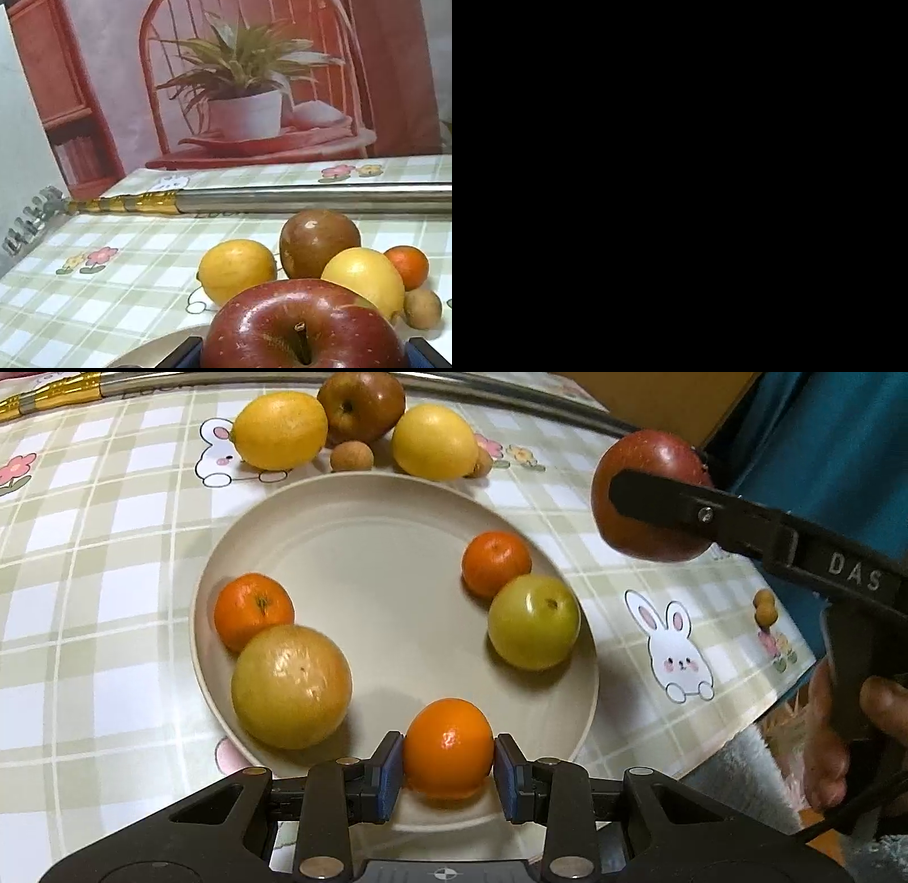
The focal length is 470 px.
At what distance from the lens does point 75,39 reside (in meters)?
0.922

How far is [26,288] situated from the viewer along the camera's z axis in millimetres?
532

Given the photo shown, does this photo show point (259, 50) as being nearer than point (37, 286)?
No

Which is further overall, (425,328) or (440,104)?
(440,104)

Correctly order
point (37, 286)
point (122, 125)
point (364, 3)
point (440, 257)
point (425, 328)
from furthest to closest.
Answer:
point (122, 125) > point (364, 3) > point (37, 286) > point (440, 257) > point (425, 328)

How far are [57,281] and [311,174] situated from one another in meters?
0.338

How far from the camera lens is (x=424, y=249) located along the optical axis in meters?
0.368

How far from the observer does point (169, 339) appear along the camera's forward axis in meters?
0.326

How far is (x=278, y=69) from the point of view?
790 mm

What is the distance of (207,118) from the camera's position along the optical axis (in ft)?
2.919

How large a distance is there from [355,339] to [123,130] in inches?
36.03

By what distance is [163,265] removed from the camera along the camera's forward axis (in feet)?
1.578

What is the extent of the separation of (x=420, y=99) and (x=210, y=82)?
37.1 centimetres

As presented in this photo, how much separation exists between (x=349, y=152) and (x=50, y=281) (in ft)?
1.756

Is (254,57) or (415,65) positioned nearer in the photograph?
(415,65)

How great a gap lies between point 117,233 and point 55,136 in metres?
0.559

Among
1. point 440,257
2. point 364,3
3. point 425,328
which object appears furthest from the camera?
point 364,3

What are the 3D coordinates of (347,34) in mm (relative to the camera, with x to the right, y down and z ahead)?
(187, -243, 716)

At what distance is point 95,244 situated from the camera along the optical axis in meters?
0.585

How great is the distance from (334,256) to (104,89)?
2.488ft

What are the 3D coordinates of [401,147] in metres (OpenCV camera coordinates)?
(0.295, -0.067, 0.762)

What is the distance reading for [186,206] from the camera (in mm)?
573

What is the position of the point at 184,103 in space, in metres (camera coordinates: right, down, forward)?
(-0.080, -0.154, 0.894)
